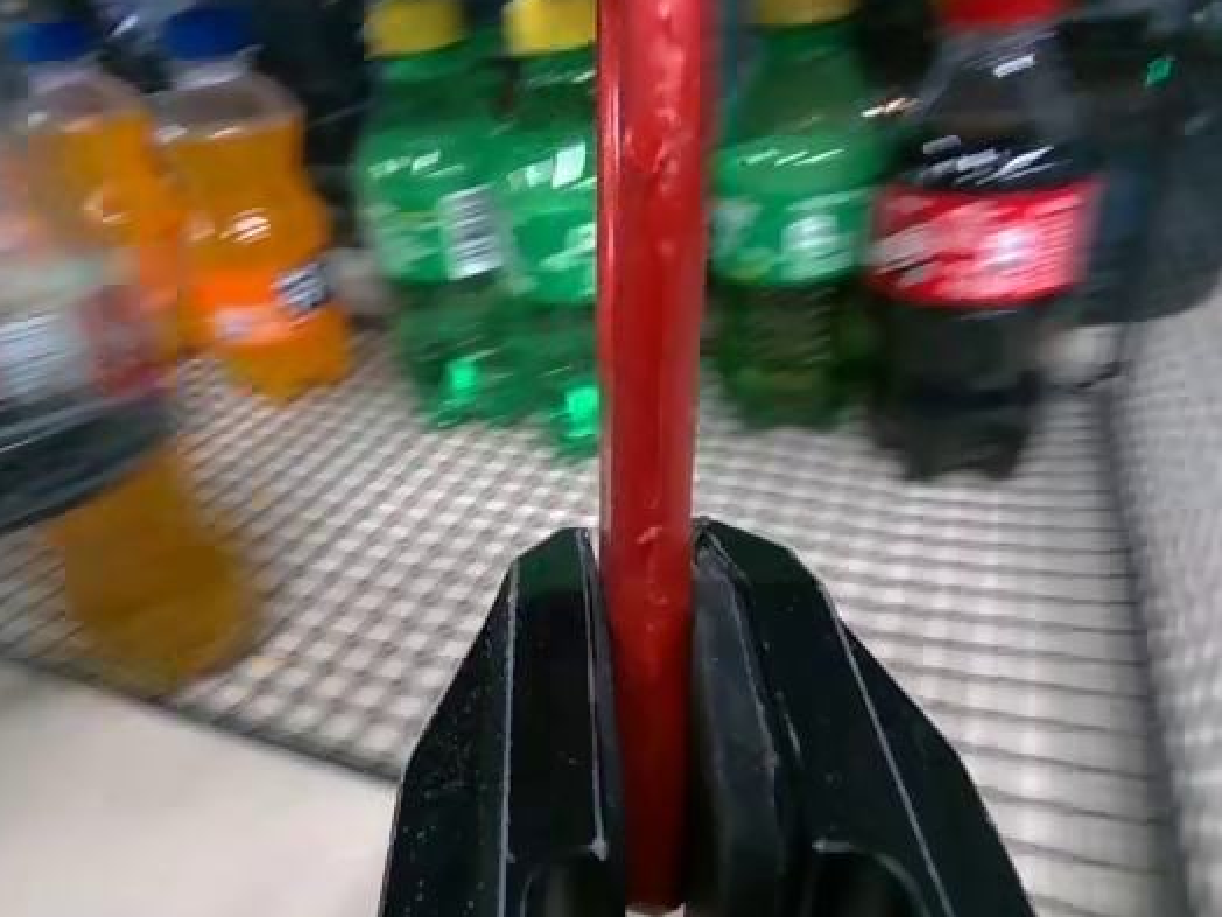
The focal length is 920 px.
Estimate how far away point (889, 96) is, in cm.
28.8
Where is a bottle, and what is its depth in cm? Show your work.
Position in the image: (982, 220)
Endpoints: (881, 194), (1089, 234)
Apparent size = √((1089 - 881)² + (234 - 194)²) = 212 px
True size ≈ 6.2 cm
Distance from the camera = focal length · true size / apparent size = 920 · 6.2 / 212 = 26.9 cm
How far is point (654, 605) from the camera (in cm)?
7.2
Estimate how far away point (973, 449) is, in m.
0.301
